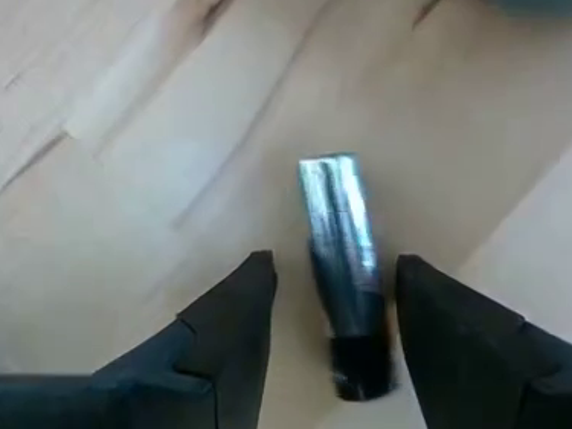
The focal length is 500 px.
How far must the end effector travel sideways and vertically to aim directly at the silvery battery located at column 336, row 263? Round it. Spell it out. Left zero centimetres / up one centimetre
